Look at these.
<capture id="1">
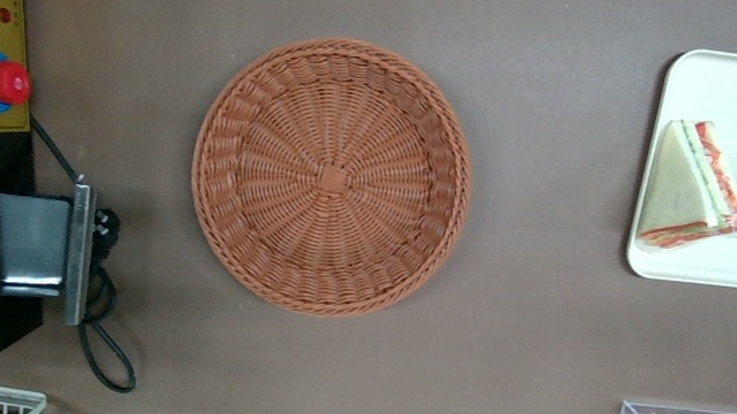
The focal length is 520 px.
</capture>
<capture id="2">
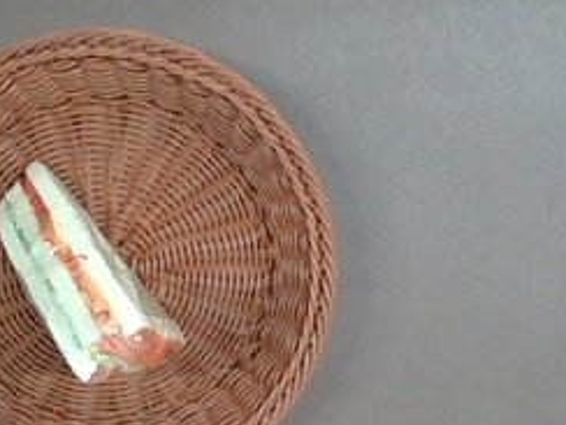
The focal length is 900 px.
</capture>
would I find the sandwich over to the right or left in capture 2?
Left.
